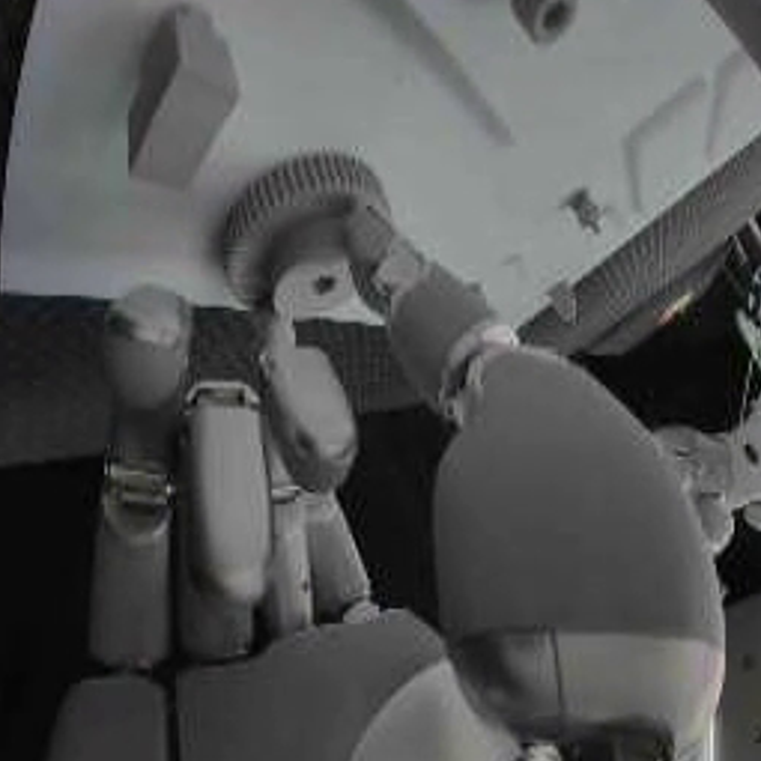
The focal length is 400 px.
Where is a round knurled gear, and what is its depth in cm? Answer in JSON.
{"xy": [302, 192], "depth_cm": 11.0}
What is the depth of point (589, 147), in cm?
16.4
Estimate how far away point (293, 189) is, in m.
0.110
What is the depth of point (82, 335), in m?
0.132
